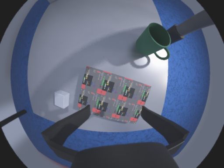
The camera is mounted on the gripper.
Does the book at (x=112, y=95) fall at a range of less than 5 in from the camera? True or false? false
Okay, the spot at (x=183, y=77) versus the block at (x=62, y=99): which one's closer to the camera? the block at (x=62, y=99)
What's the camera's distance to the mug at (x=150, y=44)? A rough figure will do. approximately 6 in
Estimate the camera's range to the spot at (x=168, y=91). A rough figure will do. approximately 43 in
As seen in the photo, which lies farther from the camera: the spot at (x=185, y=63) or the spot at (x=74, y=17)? the spot at (x=185, y=63)
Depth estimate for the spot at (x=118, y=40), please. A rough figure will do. approximately 9 in
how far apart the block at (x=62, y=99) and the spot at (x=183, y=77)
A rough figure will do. approximately 75 in
